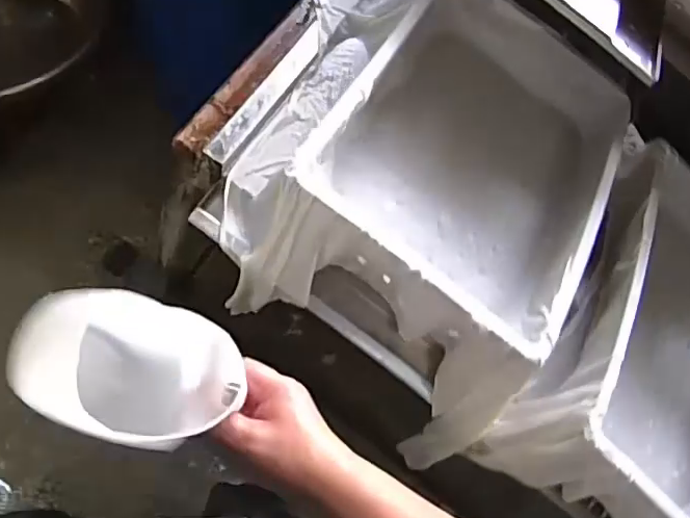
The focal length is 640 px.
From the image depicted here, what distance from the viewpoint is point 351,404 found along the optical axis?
1.685 meters

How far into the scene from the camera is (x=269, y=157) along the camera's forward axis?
31.75 inches

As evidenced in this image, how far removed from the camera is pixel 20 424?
51.68 inches

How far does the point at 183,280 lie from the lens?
4.204 ft

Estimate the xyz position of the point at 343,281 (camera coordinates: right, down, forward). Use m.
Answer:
(-0.002, 0.027, 0.788)

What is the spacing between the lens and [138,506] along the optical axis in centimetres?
129.8

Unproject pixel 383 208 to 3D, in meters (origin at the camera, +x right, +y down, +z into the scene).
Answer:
(0.050, -0.061, 0.803)

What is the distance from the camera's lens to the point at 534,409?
0.739 m

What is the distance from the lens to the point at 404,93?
867 millimetres

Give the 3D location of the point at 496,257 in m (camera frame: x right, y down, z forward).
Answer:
(0.209, 0.000, 0.857)

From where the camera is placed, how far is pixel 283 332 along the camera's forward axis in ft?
5.155

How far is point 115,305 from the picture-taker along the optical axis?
1.765 ft
